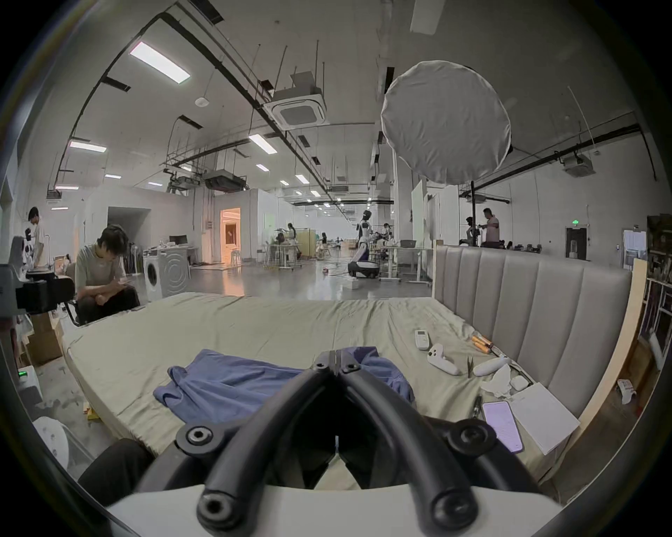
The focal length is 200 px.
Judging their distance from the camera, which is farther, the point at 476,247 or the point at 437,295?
the point at 437,295

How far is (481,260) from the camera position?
26.72 inches

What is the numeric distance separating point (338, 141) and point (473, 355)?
26.891ft

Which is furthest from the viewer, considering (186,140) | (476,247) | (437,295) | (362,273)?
(186,140)

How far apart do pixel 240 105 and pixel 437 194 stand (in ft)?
19.347

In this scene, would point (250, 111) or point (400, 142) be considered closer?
point (400, 142)

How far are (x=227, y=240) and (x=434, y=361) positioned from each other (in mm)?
8166

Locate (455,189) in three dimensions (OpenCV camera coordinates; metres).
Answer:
(1.714, -1.141, 2.391)

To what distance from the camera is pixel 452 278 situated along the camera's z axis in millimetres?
937

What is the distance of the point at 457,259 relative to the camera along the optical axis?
87.6 cm

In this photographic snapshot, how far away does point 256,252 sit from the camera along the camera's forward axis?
22.722 feet

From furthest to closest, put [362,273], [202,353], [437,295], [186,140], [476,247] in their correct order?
1. [186,140]
2. [362,273]
3. [437,295]
4. [476,247]
5. [202,353]

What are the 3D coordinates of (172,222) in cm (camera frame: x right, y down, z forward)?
(-611.6, -173.6, 562.0)

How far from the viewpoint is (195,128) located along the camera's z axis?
4.577 metres

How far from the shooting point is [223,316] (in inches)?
35.59

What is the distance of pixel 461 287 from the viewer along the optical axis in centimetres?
83.3

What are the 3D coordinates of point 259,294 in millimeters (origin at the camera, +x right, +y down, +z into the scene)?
(-1353, 450, 3324)

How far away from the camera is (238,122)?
15.858ft

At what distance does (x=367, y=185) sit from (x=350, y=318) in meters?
7.476

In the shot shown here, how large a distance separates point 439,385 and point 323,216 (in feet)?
24.446

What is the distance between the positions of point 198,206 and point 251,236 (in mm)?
2613

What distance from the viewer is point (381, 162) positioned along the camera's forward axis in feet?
22.194

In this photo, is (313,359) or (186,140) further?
(186,140)
